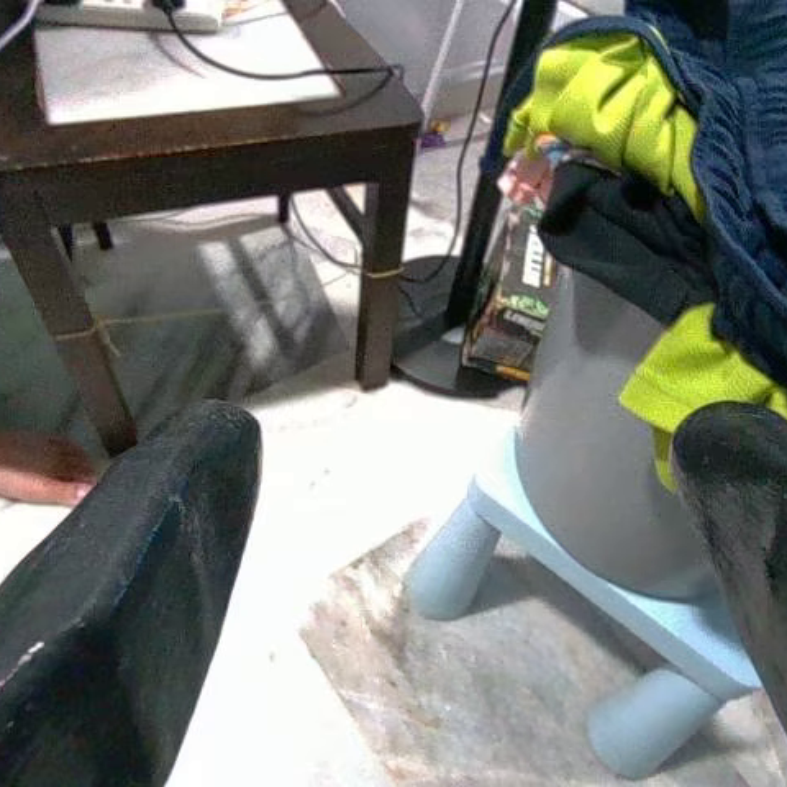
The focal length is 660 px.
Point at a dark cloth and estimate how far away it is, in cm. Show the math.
Location: (609, 225)
Opposite edges: (606, 284), (660, 194)
Apparent size = √((660 − 606)² + (284 − 194)²) = 105 px
True size ≈ 4.8 cm
Depth = focal length × true size / apparent size = 660 × 4.8 / 105 = 30.2 cm
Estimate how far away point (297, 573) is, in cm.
81.4
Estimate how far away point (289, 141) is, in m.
0.631
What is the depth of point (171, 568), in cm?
6.7
